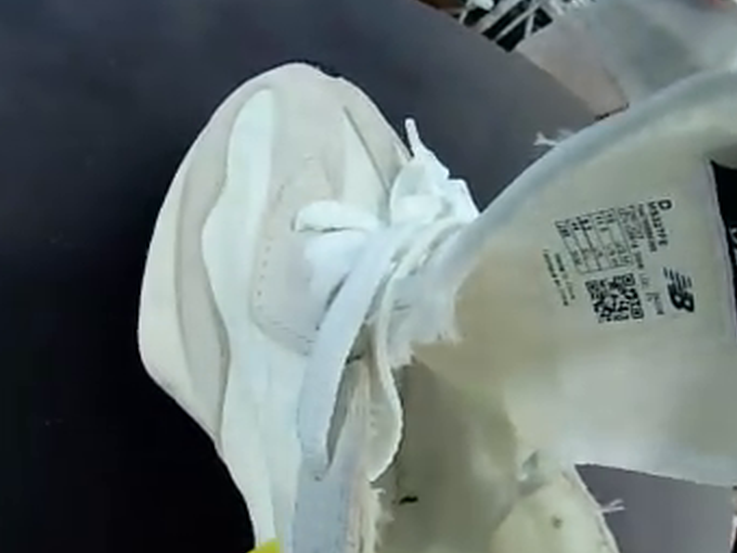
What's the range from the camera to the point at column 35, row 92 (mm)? About 158 millimetres.
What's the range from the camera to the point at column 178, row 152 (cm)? About 18.6 centimetres.
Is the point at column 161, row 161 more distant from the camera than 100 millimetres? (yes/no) Yes.
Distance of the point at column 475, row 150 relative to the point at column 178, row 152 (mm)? About 203 millimetres.
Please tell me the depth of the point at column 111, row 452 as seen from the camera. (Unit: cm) About 13.0 centimetres.
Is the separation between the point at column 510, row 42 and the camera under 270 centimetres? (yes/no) Yes.
